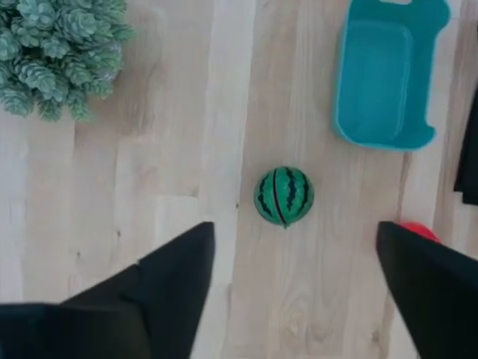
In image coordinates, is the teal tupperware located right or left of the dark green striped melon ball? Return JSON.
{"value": "right"}
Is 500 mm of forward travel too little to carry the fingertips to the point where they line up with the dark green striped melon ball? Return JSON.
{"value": false}
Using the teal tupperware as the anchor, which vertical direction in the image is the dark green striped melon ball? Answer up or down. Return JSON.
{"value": "down"}
